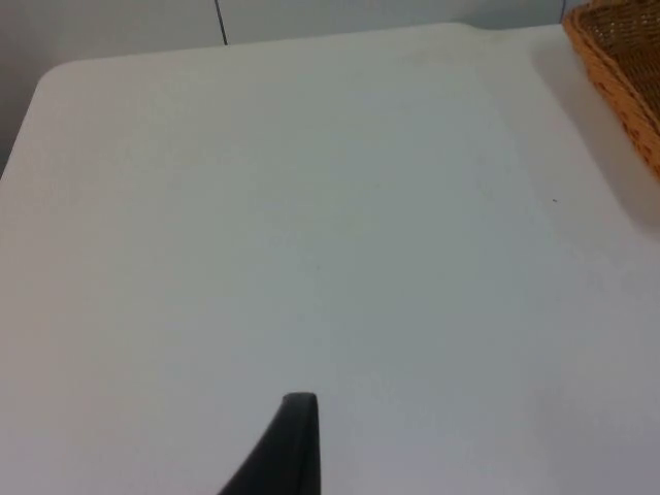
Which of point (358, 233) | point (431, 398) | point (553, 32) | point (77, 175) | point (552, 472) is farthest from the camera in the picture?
point (553, 32)

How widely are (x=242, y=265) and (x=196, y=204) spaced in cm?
8.9

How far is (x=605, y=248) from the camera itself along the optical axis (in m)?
0.513

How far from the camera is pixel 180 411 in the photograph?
0.437 metres

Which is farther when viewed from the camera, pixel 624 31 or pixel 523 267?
pixel 624 31

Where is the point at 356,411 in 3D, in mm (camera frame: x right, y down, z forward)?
(15, 104, 430)

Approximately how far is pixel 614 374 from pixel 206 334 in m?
0.292

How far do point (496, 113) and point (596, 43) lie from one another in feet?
0.353

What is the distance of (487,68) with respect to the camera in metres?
0.686

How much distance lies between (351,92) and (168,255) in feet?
0.893

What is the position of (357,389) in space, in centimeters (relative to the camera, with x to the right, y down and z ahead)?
(1.6, 9.1, 44.1)

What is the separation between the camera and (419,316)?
479mm

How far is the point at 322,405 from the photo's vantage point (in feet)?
1.426

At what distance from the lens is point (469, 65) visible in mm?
691

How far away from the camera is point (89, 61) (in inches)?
29.26

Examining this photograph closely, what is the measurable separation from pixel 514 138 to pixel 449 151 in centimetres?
6.4

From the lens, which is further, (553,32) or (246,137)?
(553,32)

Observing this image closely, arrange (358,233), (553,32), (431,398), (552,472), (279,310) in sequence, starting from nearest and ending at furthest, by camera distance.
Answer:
(552,472) < (431,398) < (279,310) < (358,233) < (553,32)

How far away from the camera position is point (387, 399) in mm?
435

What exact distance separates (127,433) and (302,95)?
1.301ft

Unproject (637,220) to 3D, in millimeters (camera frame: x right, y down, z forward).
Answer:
(252, -32, 530)

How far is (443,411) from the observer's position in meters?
0.427

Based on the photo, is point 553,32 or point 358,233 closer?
point 358,233
